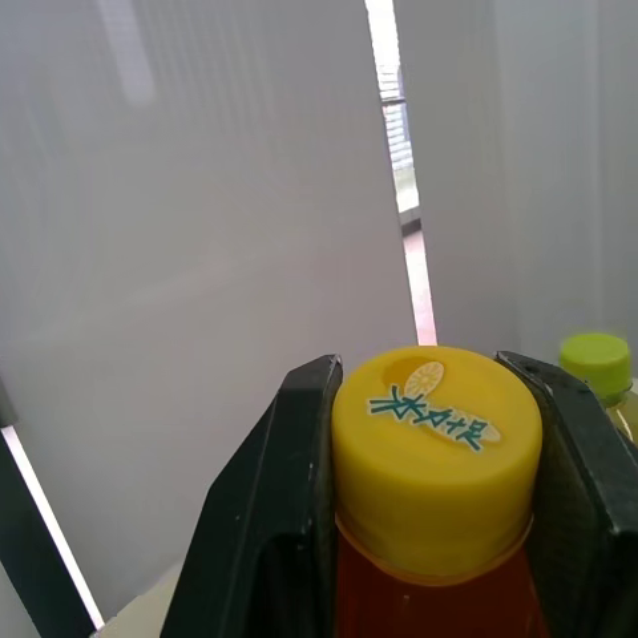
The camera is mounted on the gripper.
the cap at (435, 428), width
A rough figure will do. Around 3 centimetres across.
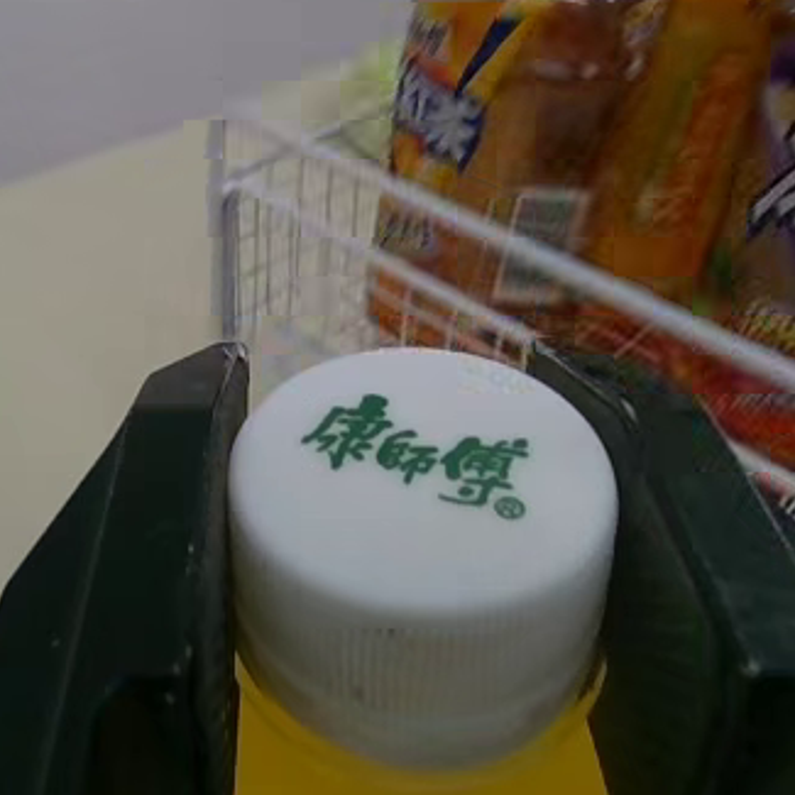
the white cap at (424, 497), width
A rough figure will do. Around 3 centimetres across.
